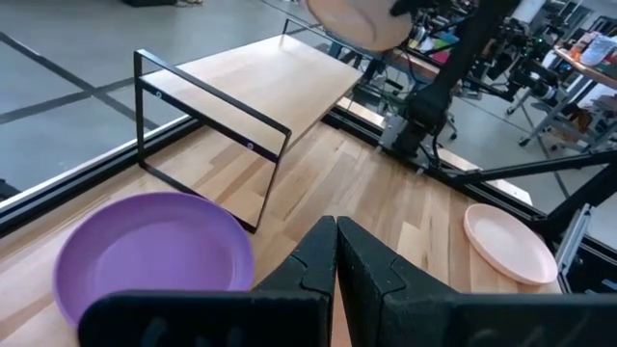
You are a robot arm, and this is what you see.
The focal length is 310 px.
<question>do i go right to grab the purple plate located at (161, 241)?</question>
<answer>nope</answer>
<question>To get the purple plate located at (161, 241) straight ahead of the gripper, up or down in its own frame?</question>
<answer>down</answer>
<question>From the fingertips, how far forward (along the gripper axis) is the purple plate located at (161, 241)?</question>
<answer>approximately 231 millimetres</answer>
